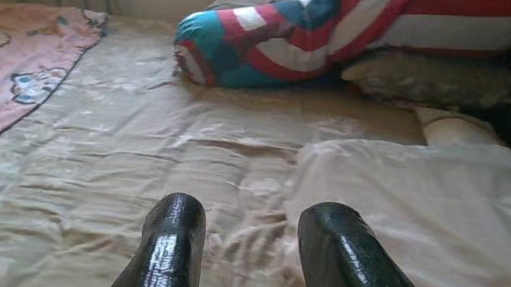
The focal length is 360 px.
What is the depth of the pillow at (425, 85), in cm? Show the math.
Actual span ≈ 11.4 cm
Edge pixels: (424, 103), (429, 56)
Apparent span = √((429 - 424)² + (103 - 56)²) = 47 px
Distance = focal length · actual span / apparent span = 360 · 11.4 / 47 = 87.3 cm
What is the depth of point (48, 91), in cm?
88.4
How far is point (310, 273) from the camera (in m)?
0.10
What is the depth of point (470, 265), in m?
0.40
